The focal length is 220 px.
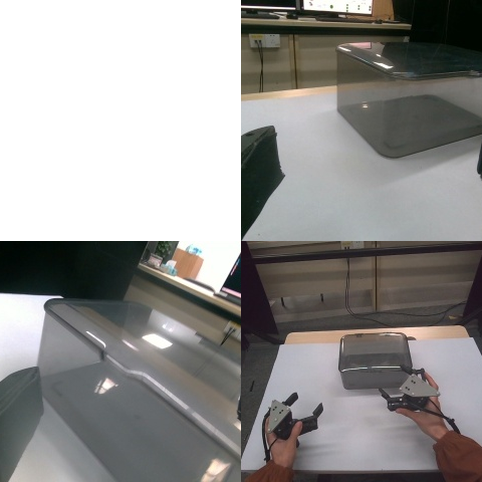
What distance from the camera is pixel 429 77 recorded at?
0.221 m

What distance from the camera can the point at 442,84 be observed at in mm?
237

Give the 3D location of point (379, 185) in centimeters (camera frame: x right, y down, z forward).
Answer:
(1.8, 6.4, 21.7)

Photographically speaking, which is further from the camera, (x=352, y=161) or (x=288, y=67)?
(x=288, y=67)

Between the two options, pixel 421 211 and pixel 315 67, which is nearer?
pixel 421 211

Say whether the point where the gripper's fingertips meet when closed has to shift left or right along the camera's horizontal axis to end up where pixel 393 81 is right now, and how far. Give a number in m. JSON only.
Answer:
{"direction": "right", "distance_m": 0.024}

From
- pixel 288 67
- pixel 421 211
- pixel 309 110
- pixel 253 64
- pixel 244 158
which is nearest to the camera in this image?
pixel 244 158

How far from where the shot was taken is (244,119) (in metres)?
0.315

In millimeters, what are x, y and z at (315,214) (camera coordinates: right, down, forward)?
(-38, 79, 181)

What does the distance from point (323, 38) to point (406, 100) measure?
1.401m

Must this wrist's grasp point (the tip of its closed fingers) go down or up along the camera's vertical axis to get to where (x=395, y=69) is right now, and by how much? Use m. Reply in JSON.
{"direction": "up", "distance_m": 0.058}

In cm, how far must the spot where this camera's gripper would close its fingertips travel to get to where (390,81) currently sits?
11.7

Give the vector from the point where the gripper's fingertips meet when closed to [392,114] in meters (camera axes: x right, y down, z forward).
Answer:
(0.025, -0.013, 0.119)

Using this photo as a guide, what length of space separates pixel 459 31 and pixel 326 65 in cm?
91.6

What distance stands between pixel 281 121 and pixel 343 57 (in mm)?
128

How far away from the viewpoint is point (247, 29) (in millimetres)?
1197

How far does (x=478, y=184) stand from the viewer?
0.229 m

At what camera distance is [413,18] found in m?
1.368

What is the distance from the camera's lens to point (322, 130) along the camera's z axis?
0.988 ft

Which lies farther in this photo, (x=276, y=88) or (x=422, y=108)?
(x=276, y=88)

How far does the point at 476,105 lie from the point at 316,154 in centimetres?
21.1

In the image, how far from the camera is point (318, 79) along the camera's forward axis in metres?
1.601

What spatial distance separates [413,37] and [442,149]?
1291mm

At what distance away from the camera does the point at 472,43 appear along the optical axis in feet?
4.651

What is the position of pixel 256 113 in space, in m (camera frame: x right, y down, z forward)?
(-0.163, -0.012, 0.334)

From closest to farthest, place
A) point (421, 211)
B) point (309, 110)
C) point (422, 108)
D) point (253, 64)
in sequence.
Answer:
point (421, 211)
point (422, 108)
point (309, 110)
point (253, 64)
